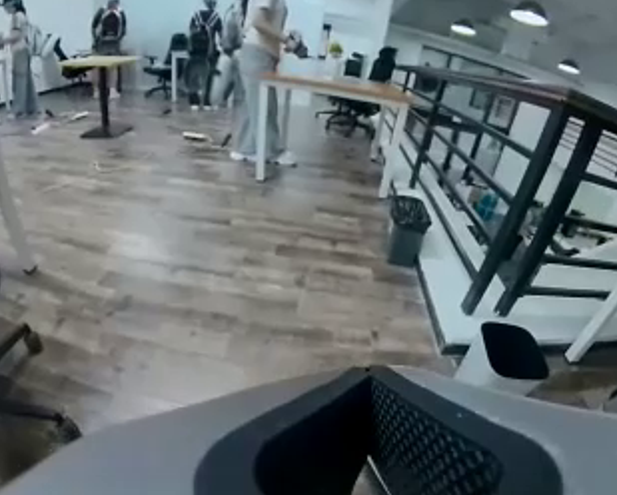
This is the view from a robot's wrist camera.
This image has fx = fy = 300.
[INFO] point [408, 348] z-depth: 1.1 m
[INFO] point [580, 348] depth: 1.0 m
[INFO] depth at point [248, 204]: 1.9 m
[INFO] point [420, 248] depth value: 1.5 m
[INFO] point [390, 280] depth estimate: 1.4 m
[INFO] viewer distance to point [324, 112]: 4.4 m
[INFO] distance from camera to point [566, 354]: 1.1 m
